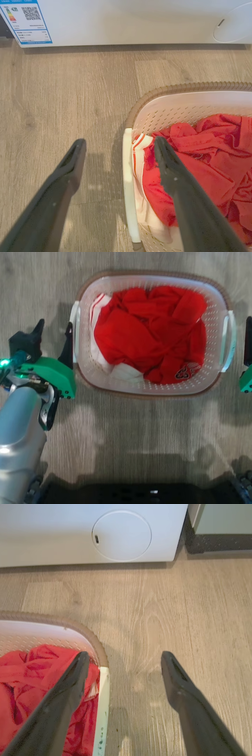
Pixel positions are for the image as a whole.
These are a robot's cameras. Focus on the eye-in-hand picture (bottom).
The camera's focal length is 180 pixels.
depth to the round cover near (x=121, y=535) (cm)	33.5
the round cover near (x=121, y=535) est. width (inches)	4.3
